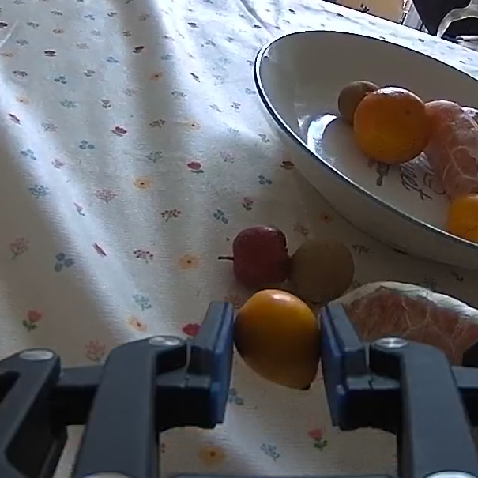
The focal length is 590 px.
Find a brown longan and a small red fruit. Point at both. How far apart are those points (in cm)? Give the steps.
Brown longan: at (322, 271), depth ≈ 22.2 cm
Small red fruit: at (261, 253), depth ≈ 22.0 cm
Difference in the image plane ≈ 2.5 cm
Depth difference = 22.2 − 22.0 = 0.2 cm
Distance = √(difference in the image plane² + depth difference²) = √(2.5² + 0.2²) = 2.5 cm
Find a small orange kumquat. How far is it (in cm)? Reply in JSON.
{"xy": [279, 336], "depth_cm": 13.5}
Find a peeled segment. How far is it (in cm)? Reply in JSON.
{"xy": [413, 318], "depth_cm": 17.3}
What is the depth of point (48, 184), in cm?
22.1
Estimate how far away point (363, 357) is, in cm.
10.7
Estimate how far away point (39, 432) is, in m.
0.077
